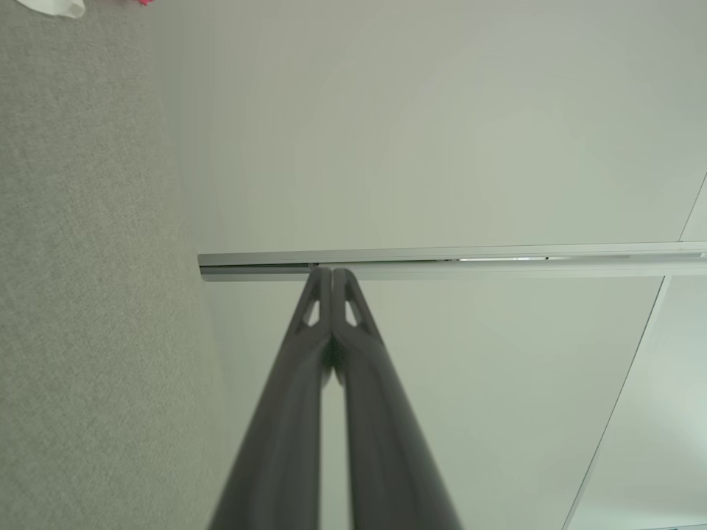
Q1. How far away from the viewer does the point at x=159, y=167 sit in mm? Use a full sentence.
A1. By my estimate, the point at x=159, y=167 is 301 millimeters from the camera.

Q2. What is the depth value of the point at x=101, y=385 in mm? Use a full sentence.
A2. From the viewpoint of this photo, the point at x=101, y=385 is 217 millimeters away.

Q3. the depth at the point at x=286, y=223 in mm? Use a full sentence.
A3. From the lens, the point at x=286, y=223 is about 696 millimeters away.

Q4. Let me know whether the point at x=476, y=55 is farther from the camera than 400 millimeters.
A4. Yes

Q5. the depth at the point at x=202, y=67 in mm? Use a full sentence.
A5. From where the picture was taken, the point at x=202, y=67 is about 573 millimeters away.

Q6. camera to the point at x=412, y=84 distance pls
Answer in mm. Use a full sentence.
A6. Relative to the camera, the point at x=412, y=84 sits at a depth of 592 millimeters.

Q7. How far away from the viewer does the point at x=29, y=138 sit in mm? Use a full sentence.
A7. The z-distance from the camera to the point at x=29, y=138 is 169 millimeters.

